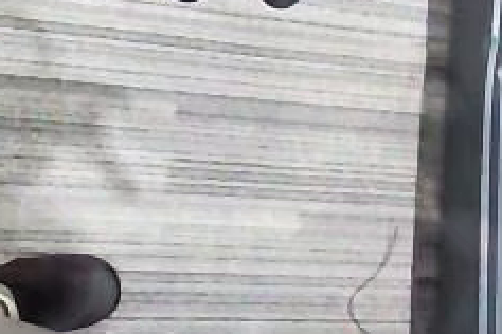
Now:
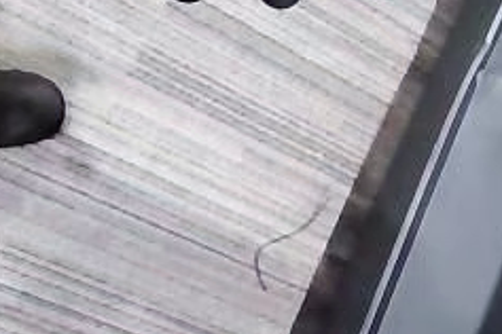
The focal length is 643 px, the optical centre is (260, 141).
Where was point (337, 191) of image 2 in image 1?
[402, 216]
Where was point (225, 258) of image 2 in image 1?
[322, 323]
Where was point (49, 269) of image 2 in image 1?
out of view
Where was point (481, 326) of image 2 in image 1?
out of view
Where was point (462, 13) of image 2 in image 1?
out of view
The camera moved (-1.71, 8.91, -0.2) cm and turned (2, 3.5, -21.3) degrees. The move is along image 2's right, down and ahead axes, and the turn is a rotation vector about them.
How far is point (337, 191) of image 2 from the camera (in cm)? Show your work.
Same point in image 1: (402, 216)
Lens distortion: small
With the camera's turn undone = (402, 216) rotated by (-2, -3.5, 21.3) degrees = (322, 277)
Parallax in y = 277 - 191 = 86 px
Pixels from centre = 277 - 141 = 136 px
Depth = (focal length · move down - pixels from centre · move ahead) / parallax = (643 · 8.91 - 136 · (-0.2)) / 86 = (5729.13 - (-27.2)) / 86 = 5756.33 / 86 = 66.9 cm
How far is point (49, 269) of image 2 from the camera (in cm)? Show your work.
Same point in image 1: out of view, so can't triangulate
Depth by eye ≈ 58.7 cm
